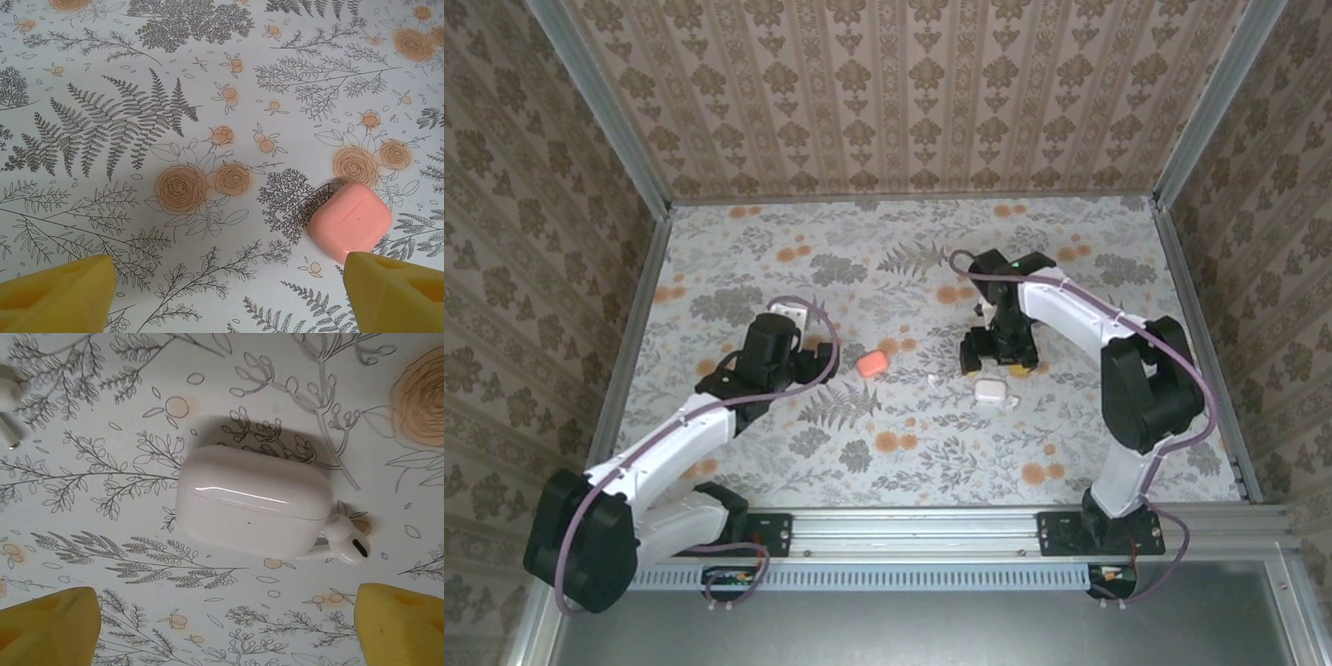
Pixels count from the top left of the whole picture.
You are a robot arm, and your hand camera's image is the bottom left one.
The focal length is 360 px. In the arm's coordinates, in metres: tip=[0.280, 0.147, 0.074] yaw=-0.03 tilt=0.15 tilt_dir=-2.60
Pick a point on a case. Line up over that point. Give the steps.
Case: at (254, 502)
Where the gripper would land: (239, 506)
Gap right in the image: about 0.005 m
Gap up in the image: about 0.001 m
Image right, in the arm's axes = (cos(yaw), sin(yaw)) = (cos(-0.03), sin(-0.03)) = (1.000, -0.030)
Image up, in the arm's axes = (-sin(yaw), cos(yaw)) = (0.030, 1.000)
Move = gap right * image right + gap up * image up = 0.005 * (1.000, -0.030) + 0.001 * (0.030, 1.000) = (0.005, 0.001) m
New position = tip + move = (0.280, 0.147) + (0.005, 0.001) = (0.285, 0.148) m
Length of the move = sqrt(0.005^2 + 0.001^2) = 0.005 m
Lined up before the move (within 0.02 m)? 0.005 < 0.02, so yes
